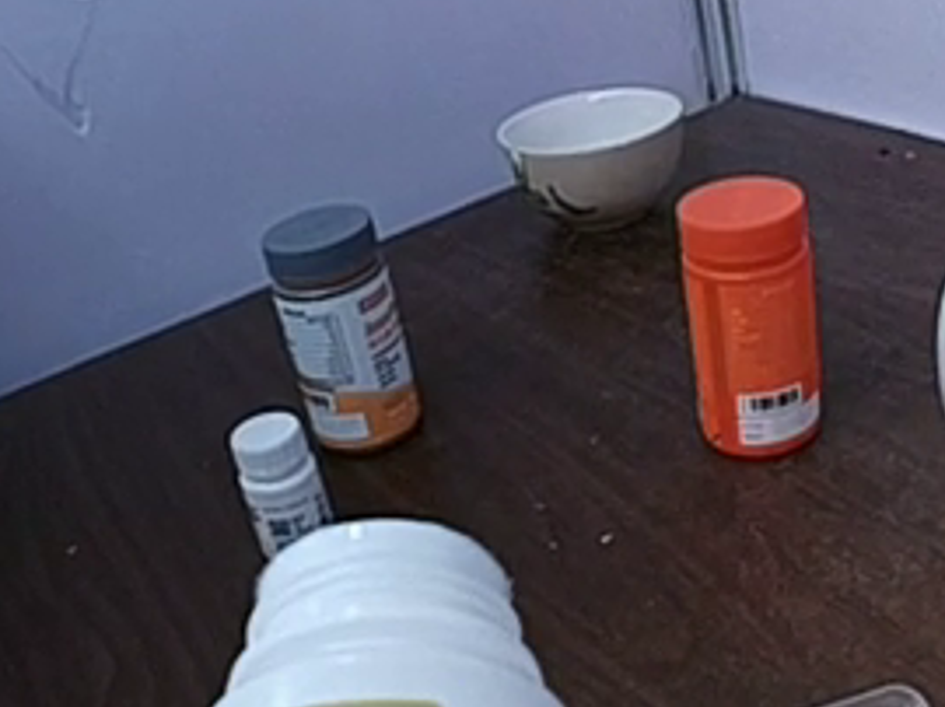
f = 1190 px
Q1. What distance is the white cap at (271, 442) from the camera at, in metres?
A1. 0.473

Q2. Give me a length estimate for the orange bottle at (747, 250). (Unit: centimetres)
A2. 11.6

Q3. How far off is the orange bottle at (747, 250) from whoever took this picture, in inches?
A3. 17.2

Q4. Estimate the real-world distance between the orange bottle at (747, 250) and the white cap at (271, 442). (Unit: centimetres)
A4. 20.2

